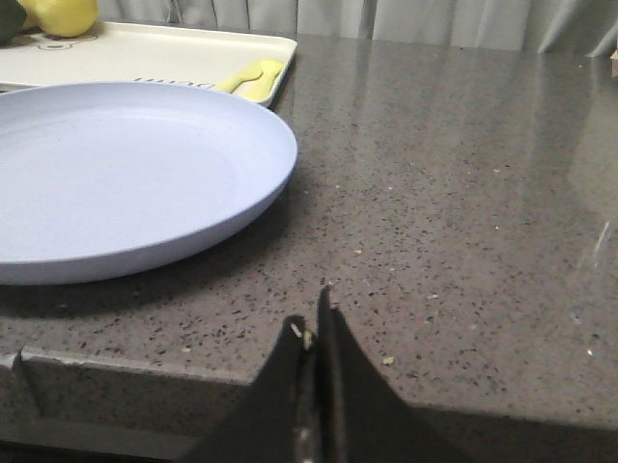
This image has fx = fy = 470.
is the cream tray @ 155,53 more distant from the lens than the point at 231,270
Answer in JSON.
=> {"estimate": true}
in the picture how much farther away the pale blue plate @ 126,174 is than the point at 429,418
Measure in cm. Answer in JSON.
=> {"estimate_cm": 13.0}
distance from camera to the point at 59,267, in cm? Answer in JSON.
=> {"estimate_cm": 18.1}
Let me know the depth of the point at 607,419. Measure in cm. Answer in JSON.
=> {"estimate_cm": 17.0}
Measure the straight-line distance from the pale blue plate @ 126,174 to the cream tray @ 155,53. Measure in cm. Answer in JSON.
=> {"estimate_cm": 29.8}
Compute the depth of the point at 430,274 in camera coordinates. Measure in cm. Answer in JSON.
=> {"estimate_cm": 23.4}
